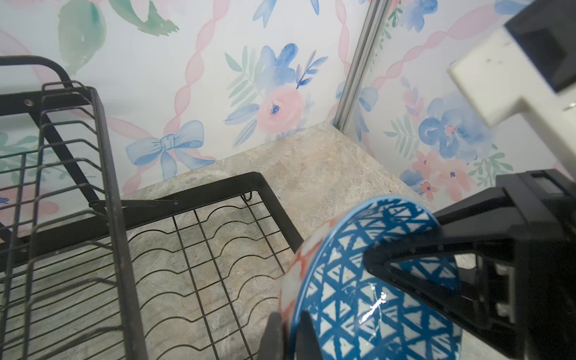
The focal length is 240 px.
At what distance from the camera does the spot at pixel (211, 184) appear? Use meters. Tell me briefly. Around 0.419 m.
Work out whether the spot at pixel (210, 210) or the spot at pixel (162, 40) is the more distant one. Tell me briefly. I'd go with the spot at pixel (210, 210).
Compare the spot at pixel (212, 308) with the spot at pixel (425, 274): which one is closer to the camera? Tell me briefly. That's the spot at pixel (425, 274).
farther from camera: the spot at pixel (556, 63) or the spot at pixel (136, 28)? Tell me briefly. That would be the spot at pixel (136, 28).
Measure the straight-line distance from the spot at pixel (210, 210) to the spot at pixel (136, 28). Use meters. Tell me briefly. About 0.277 m.
